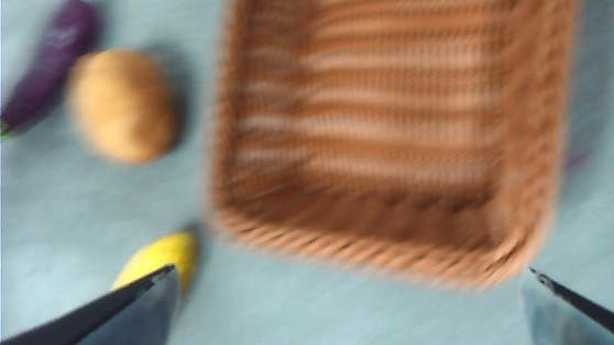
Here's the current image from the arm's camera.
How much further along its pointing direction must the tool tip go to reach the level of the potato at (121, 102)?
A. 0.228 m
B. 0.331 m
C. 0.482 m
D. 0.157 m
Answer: A
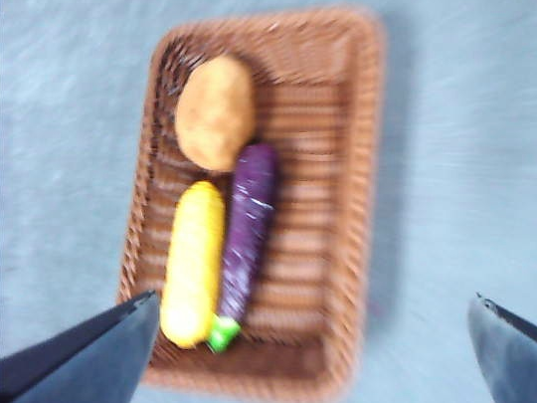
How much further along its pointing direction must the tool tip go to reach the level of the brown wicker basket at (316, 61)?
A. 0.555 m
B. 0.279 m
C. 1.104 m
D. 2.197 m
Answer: B
